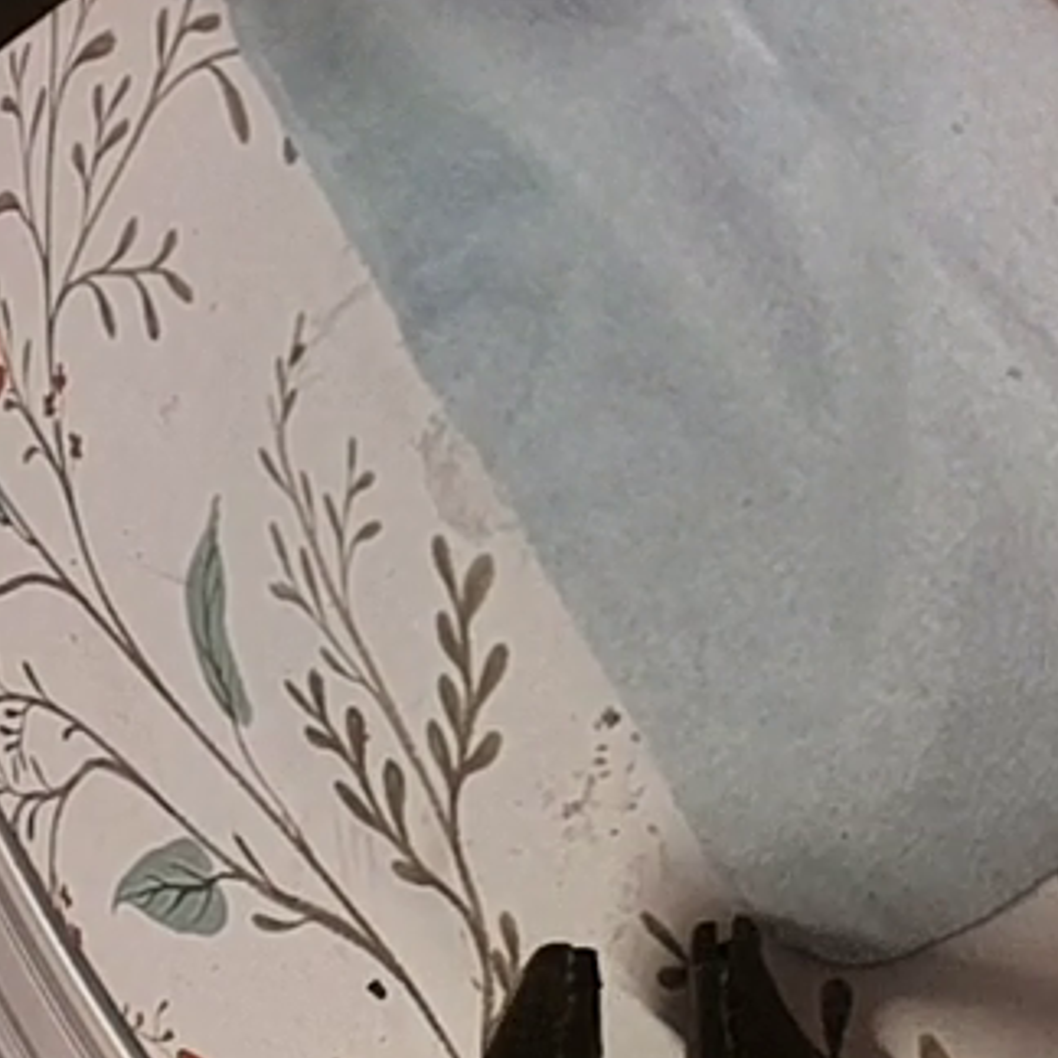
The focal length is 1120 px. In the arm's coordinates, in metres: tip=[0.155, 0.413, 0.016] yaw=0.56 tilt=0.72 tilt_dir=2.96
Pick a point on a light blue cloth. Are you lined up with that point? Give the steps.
Light blue cloth: at (958, 478)
Where the gripper would land if lowered vertically: (676, 957)
Gap right in the picture ≈ 0.028 m
Gap up in the picture ≈ 0.046 m
Picture right, in the arm's axes = (cos(yaw), sin(yaw)) = (cos(0.56), sin(0.56)) = (0.847, 0.531)
Picture up, in the arm's axes = (-sin(yaw), cos(yaw)) = (-0.531, 0.847)
Move = gap right × picture right + gap up × picture up = 0.028 × (0.847, 0.531) + 0.046 × (-0.531, 0.847) = (-0.001, 0.054) m
Target = tip + move = (0.155, 0.413) + (-0.001, 0.054) = (0.154, 0.467) m
Distance to move = √((-0.001)² + 0.054²) = 0.054 m
Lined up (within 0.02 m)? 0.054 ≥ 0.02, so no
